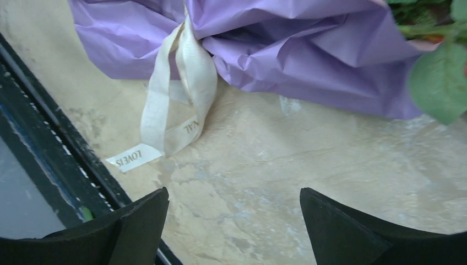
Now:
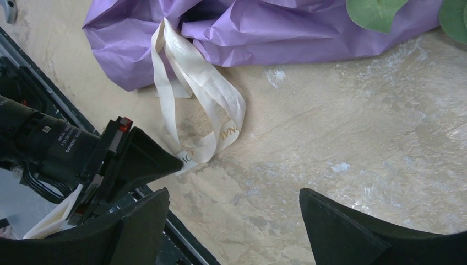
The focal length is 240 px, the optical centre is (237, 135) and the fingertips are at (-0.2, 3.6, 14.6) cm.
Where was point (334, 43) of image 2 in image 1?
[371, 102]
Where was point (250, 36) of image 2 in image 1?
[292, 79]
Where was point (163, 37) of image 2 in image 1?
[178, 41]
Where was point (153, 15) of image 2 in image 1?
[164, 6]
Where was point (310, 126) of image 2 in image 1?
[316, 165]
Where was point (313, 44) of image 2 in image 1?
[350, 98]
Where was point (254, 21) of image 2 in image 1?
[300, 64]
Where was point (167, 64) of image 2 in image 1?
[174, 68]
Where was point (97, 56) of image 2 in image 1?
[81, 34]
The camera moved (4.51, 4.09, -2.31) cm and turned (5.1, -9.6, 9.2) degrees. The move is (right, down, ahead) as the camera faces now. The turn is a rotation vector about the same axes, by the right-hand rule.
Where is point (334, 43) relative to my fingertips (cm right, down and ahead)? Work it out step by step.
In image 1: (371, 102)
Lens distortion: small
Without the rotation = (371, 102) rotated by (-5.1, 9.6, -9.2) degrees = (421, 94)
Parallax in x = 421 - 334 = 87 px
Pixels from centre = 421 - 237 = 184 px
Depth = (focal length * move right - pixels from centre * move ahead) / parallax = (240 * 4.51 - 184 * (-2.31)) / 87 = (1082.4 - (-425.04)) / 87 = 1507.44 / 87 = 17.3 cm
Right of the camera = (x - centre x) * depth / focal length = (334 - 237) * 17.3 / 240 = 7.0 cm
Down from the camera = (y - centre y) * depth / focal length = (43 - 135) * 17.3 / 240 = -6.6 cm
Offset = (right, down, depth) - fingertips = (7.0, -6.6, 17.3) - (-0.2, 3.6, 14.6) = (7.2, -10.2, 2.7) cm
Between the fingers? no
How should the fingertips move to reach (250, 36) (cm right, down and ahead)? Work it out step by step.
In image 1: (292, 79)
Lens distortion: small
Without the rotation = (292, 79) rotated by (-5.1, 9.6, -9.2) degrees = (326, 87)
Parallax in x = 326 - 250 = 76 px
Pixels from centre = 326 - 237 = 89 px
Depth = (focal length * move right - pixels from centre * move ahead) / parallax = (240 * 4.51 - 89 * (-2.31)) / 76 = (1082.4 - (-205.59)) / 76 = 1287.99 / 76 = 16.9 cm
Right of the camera = (x - centre x) * depth / focal length = (250 - 237) * 16.9 / 240 = 0.9 cm
Down from the camera = (y - centre y) * depth / focal length = (36 - 135) * 16.9 / 240 = -7.0 cm
Offset = (right, down, depth) - fingertips = (0.9, -7.0, 16.9) - (-0.2, 3.6, 14.6) = (1.1, -10.6, 2.3) cm
Between the fingers? no
